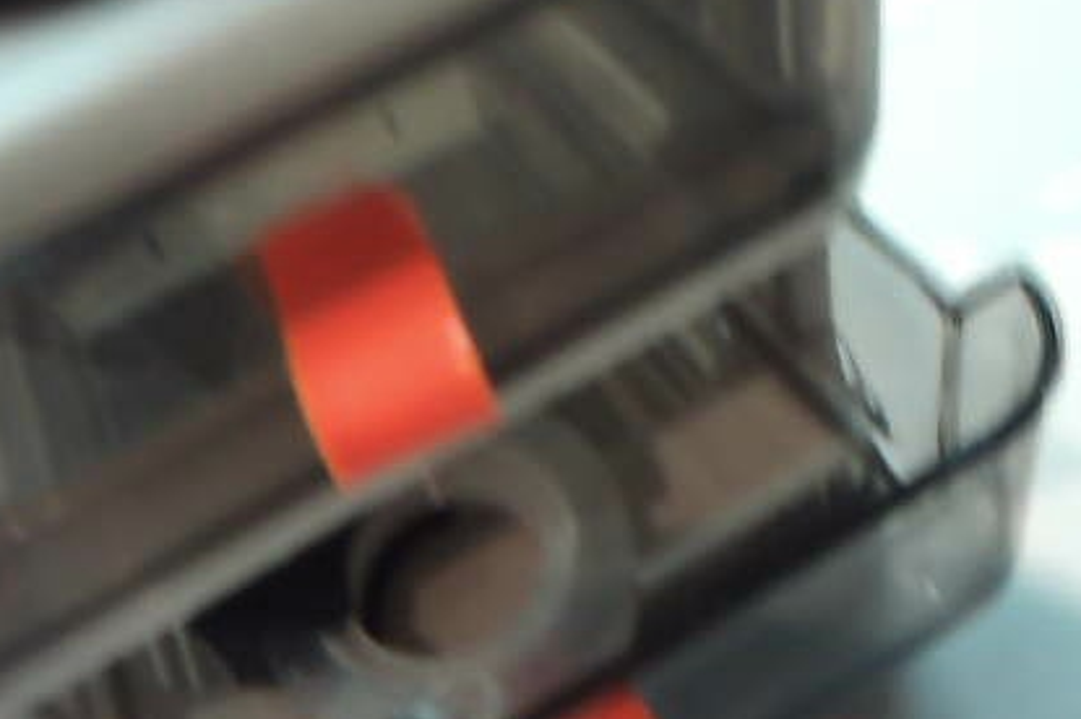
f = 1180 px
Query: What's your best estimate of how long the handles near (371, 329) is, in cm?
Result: around 2.5 centimeters
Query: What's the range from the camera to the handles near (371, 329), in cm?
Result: around 10.8 centimeters
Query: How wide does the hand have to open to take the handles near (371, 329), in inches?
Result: around 0.6 inches
